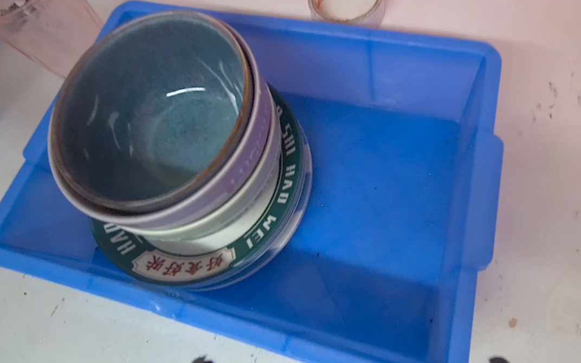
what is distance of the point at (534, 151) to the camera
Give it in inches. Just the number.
13
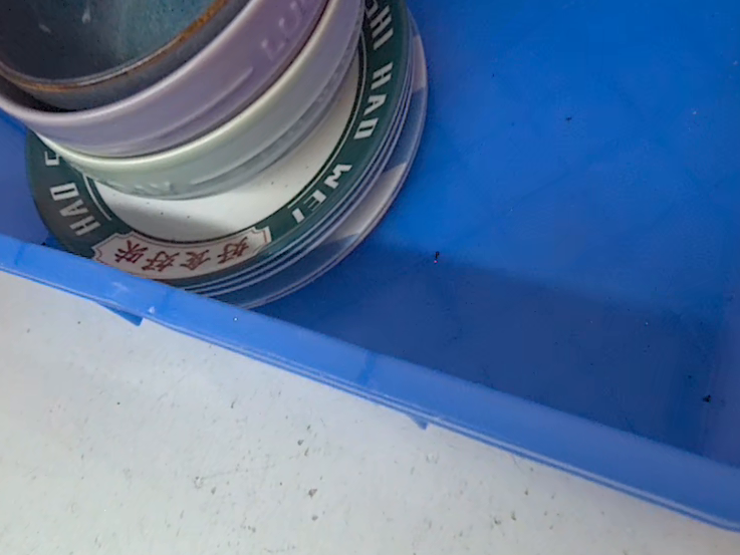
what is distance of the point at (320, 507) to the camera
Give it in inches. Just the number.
11
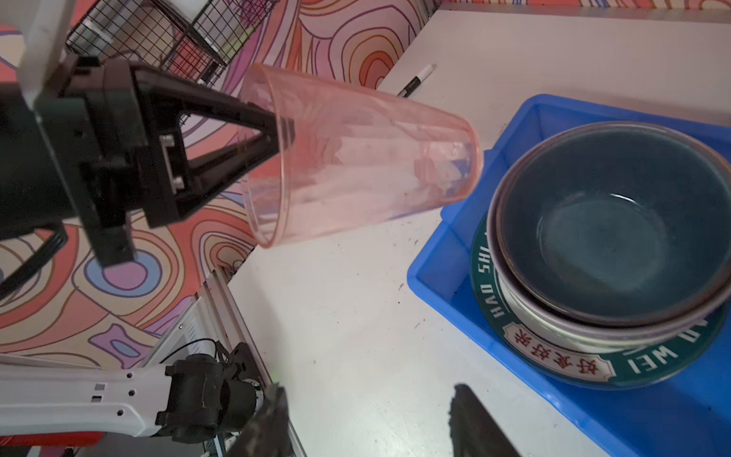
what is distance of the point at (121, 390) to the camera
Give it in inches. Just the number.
14
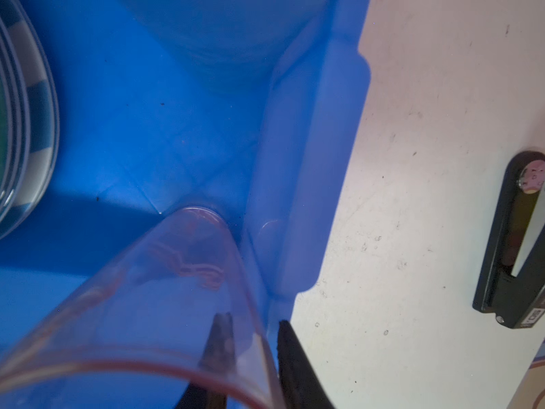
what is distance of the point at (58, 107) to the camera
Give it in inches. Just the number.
6
